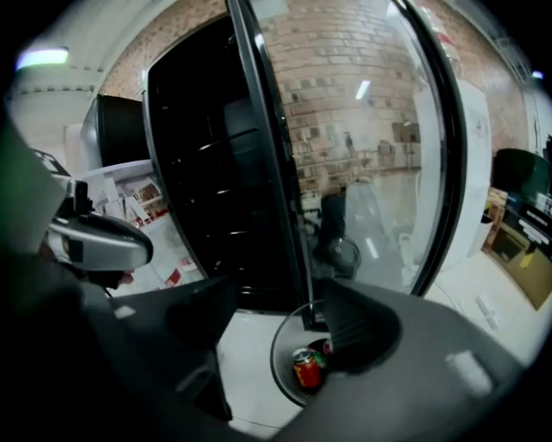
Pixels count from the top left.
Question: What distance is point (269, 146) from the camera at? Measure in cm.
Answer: Approx. 18 centimetres.

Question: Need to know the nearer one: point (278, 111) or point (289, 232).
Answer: Point (278, 111).

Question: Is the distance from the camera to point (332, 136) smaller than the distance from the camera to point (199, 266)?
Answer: No.

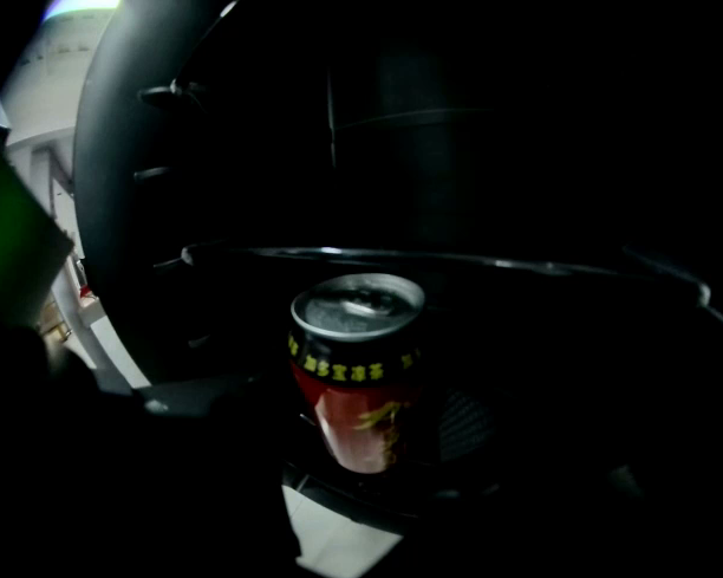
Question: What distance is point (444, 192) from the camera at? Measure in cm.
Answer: Approx. 22 centimetres.

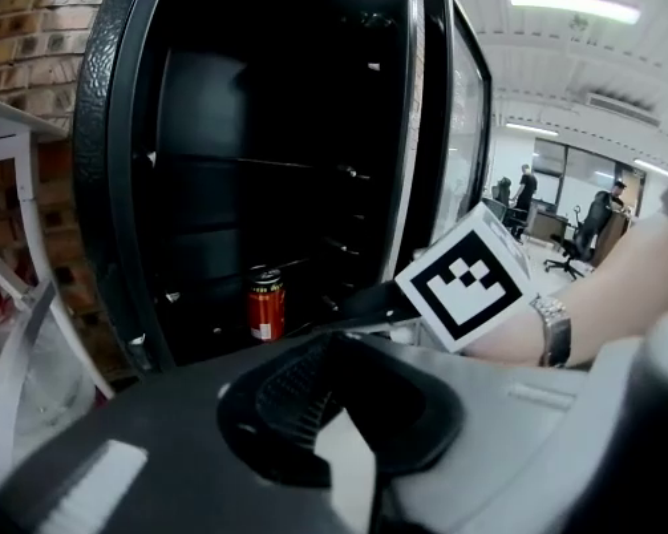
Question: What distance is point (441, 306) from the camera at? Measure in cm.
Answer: Approx. 12 centimetres.

